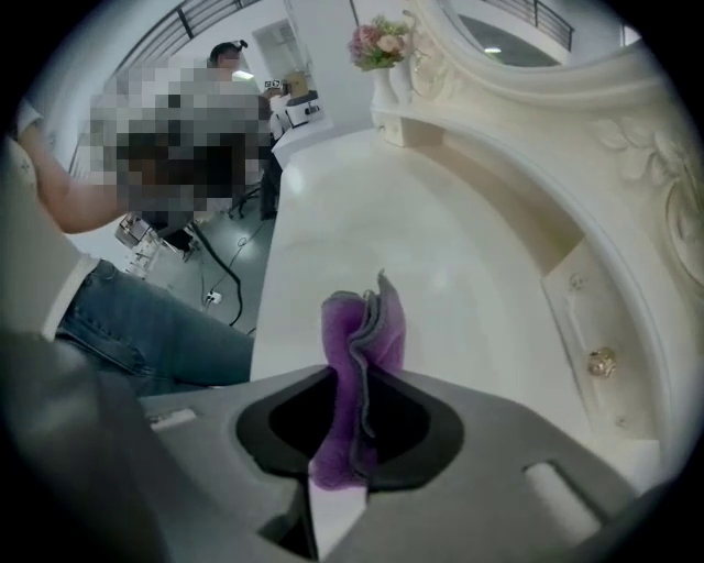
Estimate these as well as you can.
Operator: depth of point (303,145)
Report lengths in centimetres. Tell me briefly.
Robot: Point (303,145) appears at a camera distance of 74.8 centimeters.
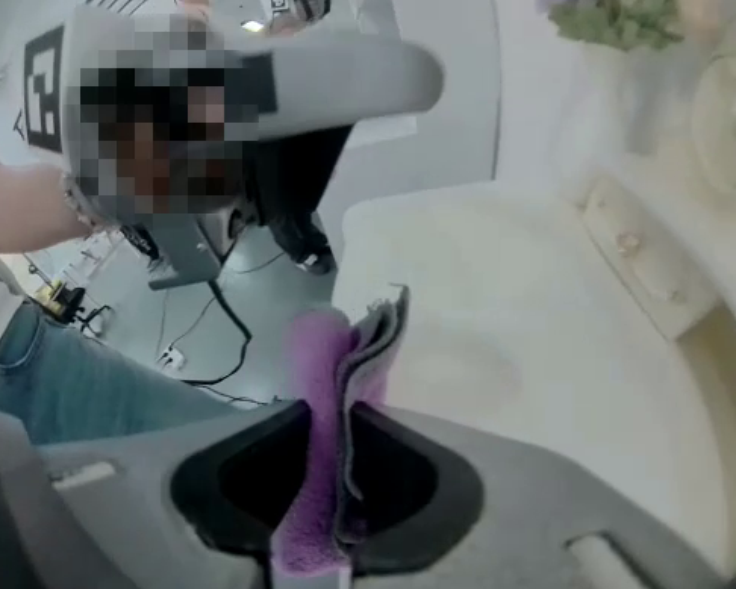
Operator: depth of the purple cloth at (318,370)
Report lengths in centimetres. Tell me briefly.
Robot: The purple cloth at (318,370) appears at a camera distance of 10.3 centimeters.
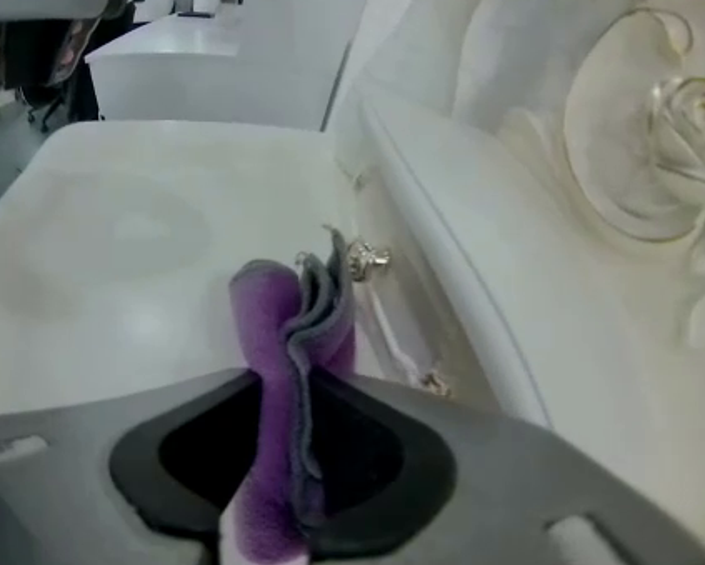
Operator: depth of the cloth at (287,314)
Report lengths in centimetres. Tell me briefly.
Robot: The cloth at (287,314) appears at a camera distance of 11.0 centimeters.
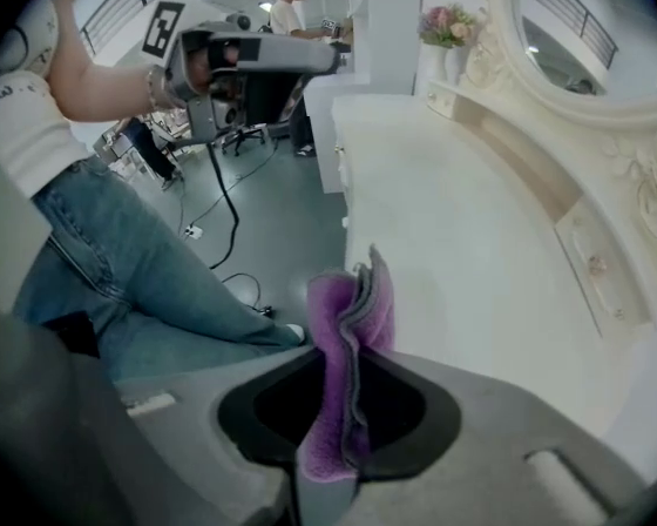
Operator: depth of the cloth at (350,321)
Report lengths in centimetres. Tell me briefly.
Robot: The cloth at (350,321) appears at a camera distance of 10.3 centimeters.
